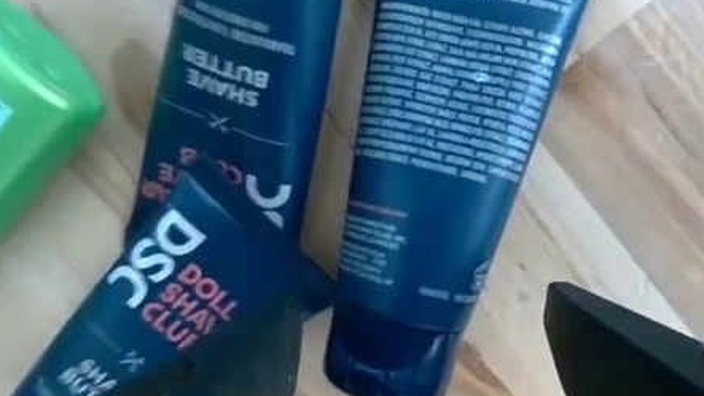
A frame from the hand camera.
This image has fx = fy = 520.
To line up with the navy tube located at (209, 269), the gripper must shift left.
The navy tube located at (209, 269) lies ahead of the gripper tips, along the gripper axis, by 12 mm.
